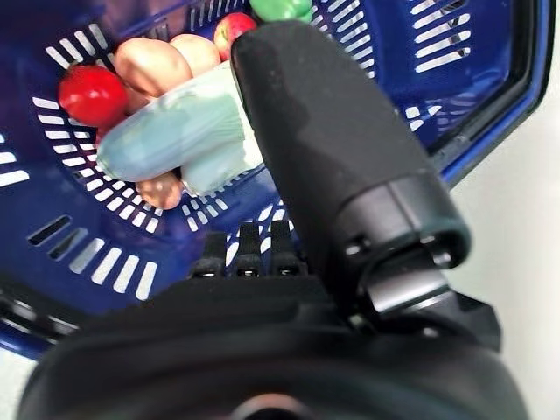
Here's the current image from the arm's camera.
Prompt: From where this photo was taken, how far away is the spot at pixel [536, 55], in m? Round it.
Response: 0.20 m

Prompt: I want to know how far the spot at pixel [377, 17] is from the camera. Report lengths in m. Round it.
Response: 0.30 m

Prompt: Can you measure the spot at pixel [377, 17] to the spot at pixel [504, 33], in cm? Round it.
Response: 13 cm

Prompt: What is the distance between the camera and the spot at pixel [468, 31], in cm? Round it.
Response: 23 cm

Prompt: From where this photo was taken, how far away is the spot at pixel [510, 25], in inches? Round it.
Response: 8 in

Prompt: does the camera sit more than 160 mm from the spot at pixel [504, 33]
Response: yes

